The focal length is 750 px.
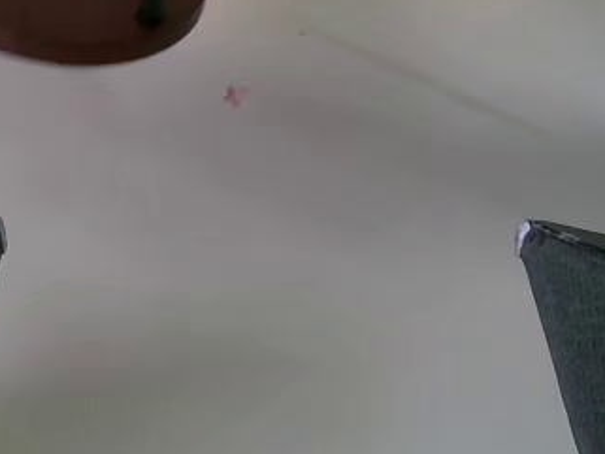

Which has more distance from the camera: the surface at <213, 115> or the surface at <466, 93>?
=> The surface at <466, 93>
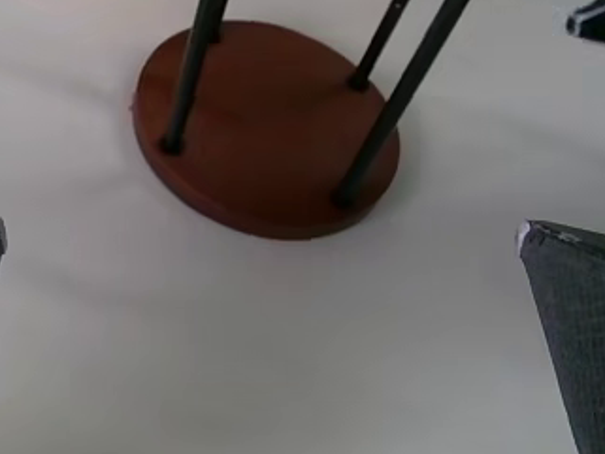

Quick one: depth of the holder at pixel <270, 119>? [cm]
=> About 28.2 cm
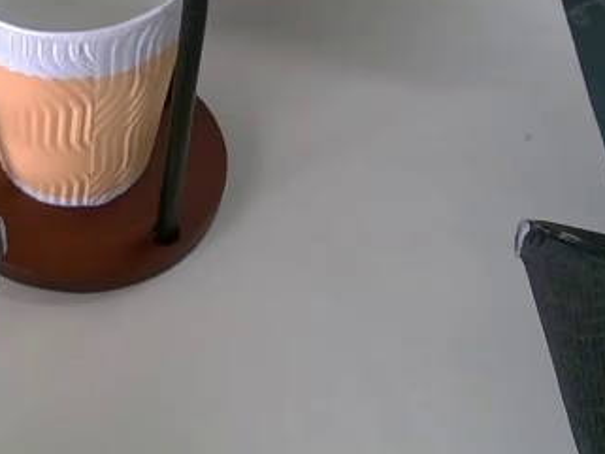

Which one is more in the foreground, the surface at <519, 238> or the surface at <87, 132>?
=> The surface at <519, 238>
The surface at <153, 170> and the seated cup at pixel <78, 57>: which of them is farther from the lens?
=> The surface at <153, 170>
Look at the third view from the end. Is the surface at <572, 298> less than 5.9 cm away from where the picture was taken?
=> No
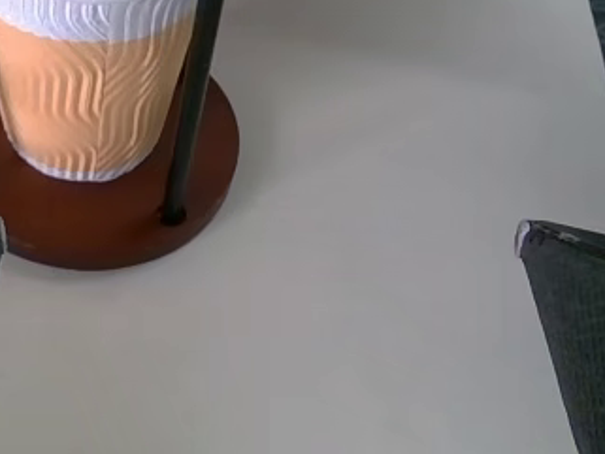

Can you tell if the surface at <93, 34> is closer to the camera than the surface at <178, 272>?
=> Yes
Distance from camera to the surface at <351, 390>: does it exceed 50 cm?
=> No
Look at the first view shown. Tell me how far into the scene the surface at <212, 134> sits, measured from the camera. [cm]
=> About 30.0 cm
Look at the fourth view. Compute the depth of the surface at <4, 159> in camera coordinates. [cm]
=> About 23.2 cm
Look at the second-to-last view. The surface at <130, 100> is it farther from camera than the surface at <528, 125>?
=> No
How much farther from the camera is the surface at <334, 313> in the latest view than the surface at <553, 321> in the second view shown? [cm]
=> 14.2 cm
